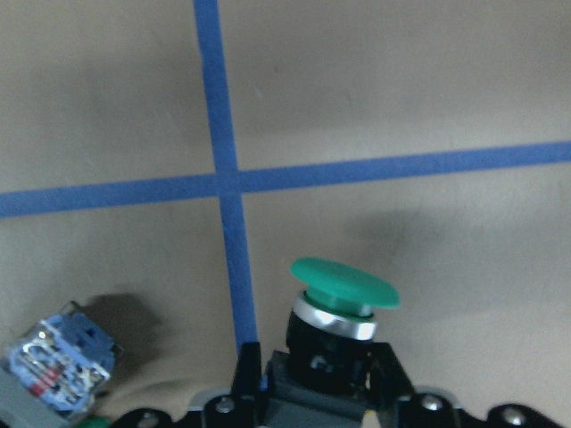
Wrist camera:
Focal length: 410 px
[request] Does the surface at [459, 52] fall at a range of less than 9 centimetres from the camera? (Y/N)
[reply] N
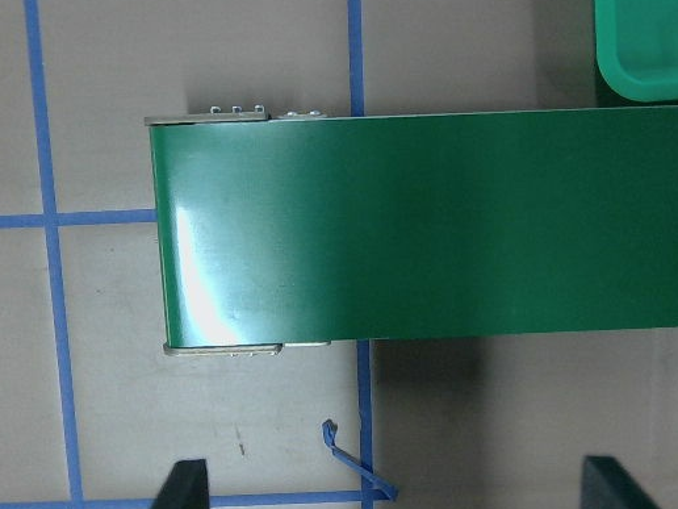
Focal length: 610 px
[request] Does the surface at [351, 432] fall at a range of less than 29 centimetres from the camera? (Y/N)
[reply] N
